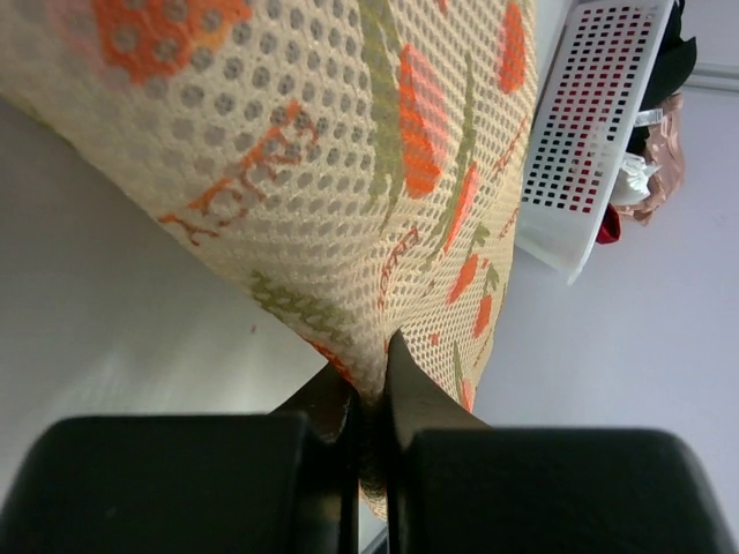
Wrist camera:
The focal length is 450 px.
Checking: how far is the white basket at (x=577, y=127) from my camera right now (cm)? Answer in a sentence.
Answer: Along the camera's viewing axis, the white basket at (x=577, y=127) is 51 centimetres out.
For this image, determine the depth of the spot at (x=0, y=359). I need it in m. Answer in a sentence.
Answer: The distance from the camera to the spot at (x=0, y=359) is 0.09 metres.
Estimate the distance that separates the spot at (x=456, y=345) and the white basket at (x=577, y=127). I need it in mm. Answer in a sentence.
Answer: The 3D distance between the spot at (x=456, y=345) and the white basket at (x=577, y=127) comes to 427 millimetres.
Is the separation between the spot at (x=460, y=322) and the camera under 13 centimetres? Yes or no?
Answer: No
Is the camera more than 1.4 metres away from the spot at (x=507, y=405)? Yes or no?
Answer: No
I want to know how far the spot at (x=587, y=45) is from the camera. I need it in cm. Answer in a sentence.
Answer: The spot at (x=587, y=45) has a depth from the camera of 53 centimetres.
